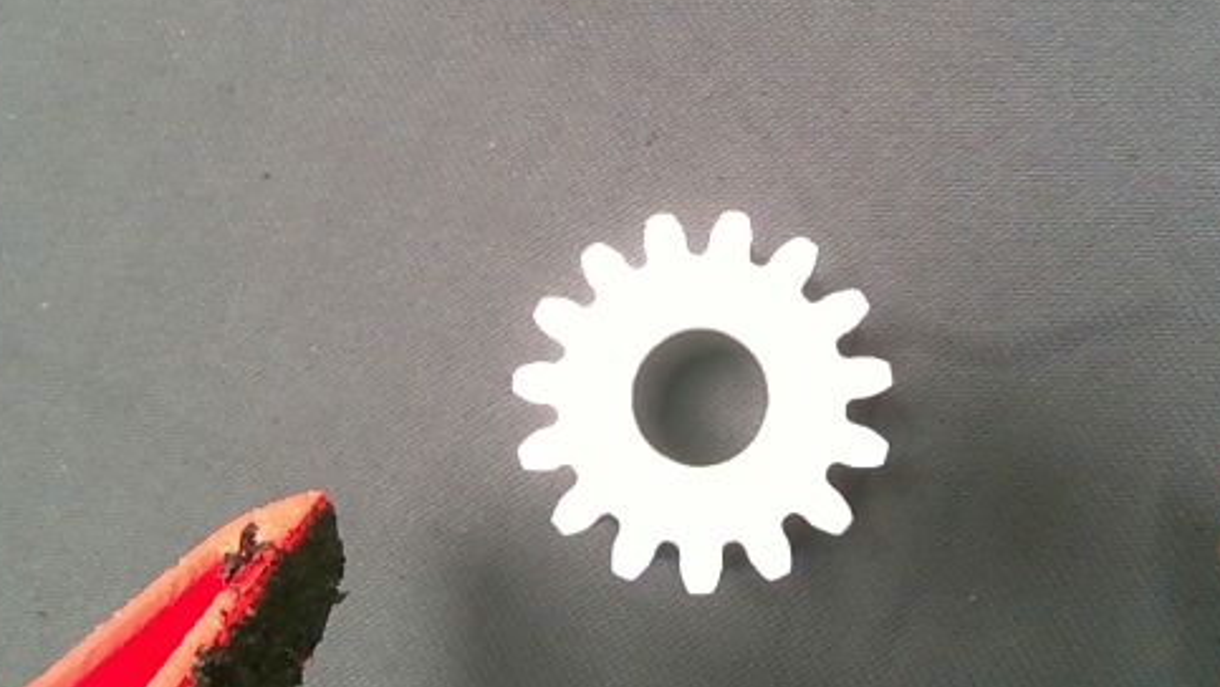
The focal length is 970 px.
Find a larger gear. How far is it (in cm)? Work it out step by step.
Location: (703, 508)
Opposite edges: (697, 254), (709, 590)
Apparent size = √((709 − 697)² + (590 − 254)²) = 336 px
Real size ≈ 3.8 cm
Distance from the camera = focal length × real size ÷ apparent size = 970 × 3.8 ÷ 336 = 11.0 cm
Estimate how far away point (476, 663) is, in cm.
12.8
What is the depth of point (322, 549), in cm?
9.1
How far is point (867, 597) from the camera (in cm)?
12.4
